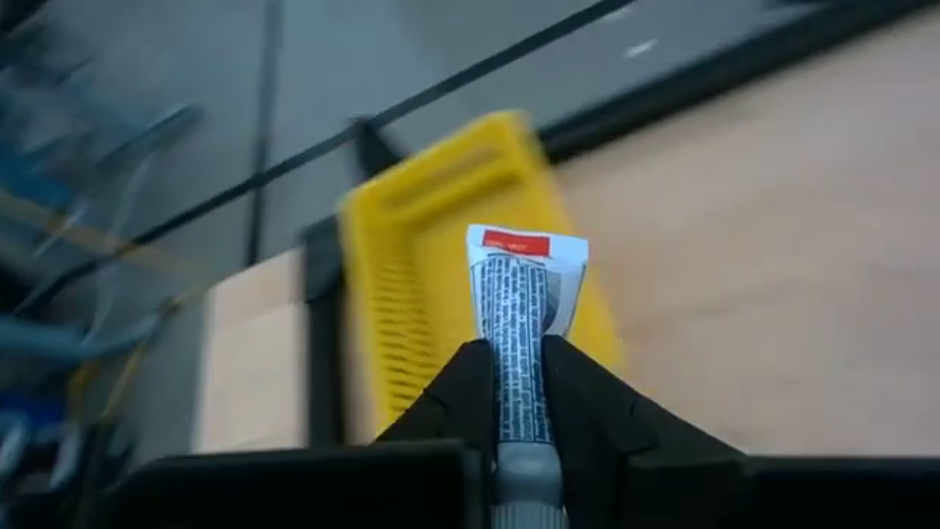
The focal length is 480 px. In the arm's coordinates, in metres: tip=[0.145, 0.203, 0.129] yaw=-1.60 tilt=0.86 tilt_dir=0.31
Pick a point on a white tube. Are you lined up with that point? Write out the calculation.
White tube: at (522, 315)
Where the gripper would land, going straight down: (517, 353)
Offset right in the picture ≈ 0.005 m
Offset up in the picture ≈ 0.004 m
Picture right, in the arm's axes = (cos(yaw), sin(yaw)) = (cos(-1.60), sin(-1.60)) = (-0.029, -1.000)
Picture up, in the arm's axes = (-sin(yaw), cos(yaw)) = (1.000, -0.029)
Move = offset right · picture right + offset up · picture up = 0.005 · (-0.029, -1.000) + 0.004 · (1.000, -0.029) = (0.004, -0.005) m
Goal = tip + move = (0.145, 0.203) + (0.004, -0.005) = (0.149, 0.198) m
Distance to move = √(0.004² + (-0.005)²) = 0.006 m
Lined up (within 0.02 m)? 0.006 < 0.02, so yes
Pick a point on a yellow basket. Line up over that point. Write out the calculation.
Yellow basket: at (428, 279)
Where the gripper would land, going straight down: (517, 353)
Offset right in the picture ≈ -0.093 m
Offset up in the picture ≈ 0.090 m
Picture right, in the arm's axes = (cos(yaw), sin(yaw)) = (cos(-1.60), sin(-1.60)) = (-0.029, -1.000)
Picture up, in the arm's axes = (-sin(yaw), cos(yaw)) = (1.000, -0.029)
Move = offset right · picture right + offset up · picture up = -0.093 · (-0.029, -1.000) + 0.090 · (1.000, -0.029) = (0.093, 0.090) m
Goal = tip + move = (0.145, 0.203) + (0.093, 0.090) = (0.238, 0.293) m
Distance to move = √(0.093² + 0.090²) = 0.129 m
Lined up before moving (within 0.02 m)? 0.129 ≥ 0.02, so no
